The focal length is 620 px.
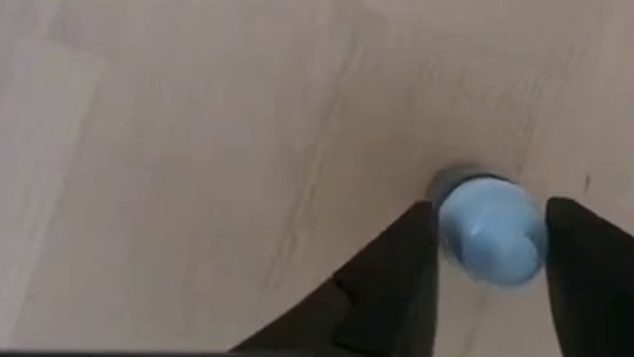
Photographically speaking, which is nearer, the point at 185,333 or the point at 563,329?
the point at 563,329

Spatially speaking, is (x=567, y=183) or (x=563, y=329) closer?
(x=563, y=329)

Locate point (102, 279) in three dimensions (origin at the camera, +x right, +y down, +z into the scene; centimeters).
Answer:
(-4.3, 2.0, 14.0)

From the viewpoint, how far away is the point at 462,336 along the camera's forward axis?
0.454ft

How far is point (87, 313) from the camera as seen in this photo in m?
0.14

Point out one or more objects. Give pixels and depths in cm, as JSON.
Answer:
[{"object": "tiny whitish-capped bottle", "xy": [488, 227], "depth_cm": 9.7}]

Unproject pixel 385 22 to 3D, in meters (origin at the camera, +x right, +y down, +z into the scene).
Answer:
(0.015, -0.034, 0.132)

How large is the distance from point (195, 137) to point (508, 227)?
0.230ft

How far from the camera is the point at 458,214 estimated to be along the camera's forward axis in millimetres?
103

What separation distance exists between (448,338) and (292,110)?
6.1 cm

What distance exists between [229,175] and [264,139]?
0.01 meters

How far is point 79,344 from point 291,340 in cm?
9.2

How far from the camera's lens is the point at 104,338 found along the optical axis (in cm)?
14.1

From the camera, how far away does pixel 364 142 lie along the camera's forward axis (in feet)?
0.44

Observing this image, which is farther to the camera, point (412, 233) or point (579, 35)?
point (579, 35)

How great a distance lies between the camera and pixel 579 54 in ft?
0.43

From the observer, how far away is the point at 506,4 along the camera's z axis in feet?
0.43

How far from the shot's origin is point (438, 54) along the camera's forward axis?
5.20 inches
